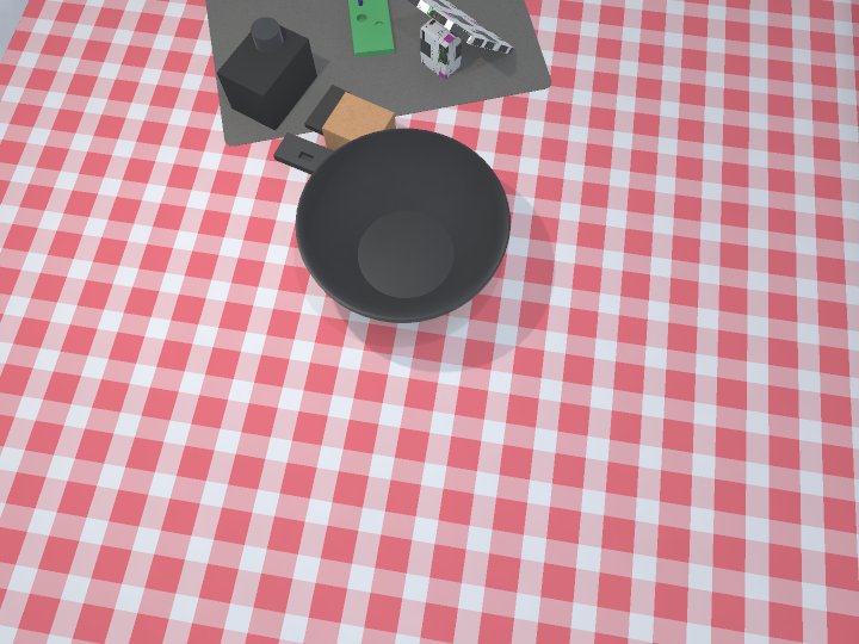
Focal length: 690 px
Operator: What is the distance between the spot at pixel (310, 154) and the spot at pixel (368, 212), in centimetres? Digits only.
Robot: 11.2
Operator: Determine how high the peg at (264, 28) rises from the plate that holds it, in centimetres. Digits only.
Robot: 2.3
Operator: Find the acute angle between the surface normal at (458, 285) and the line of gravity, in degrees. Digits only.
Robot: 46
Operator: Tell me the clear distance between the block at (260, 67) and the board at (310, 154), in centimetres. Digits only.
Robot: 2.0
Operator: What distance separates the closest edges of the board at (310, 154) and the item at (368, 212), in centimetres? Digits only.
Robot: 5.7
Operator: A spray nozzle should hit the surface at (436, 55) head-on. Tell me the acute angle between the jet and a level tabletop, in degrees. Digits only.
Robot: 0
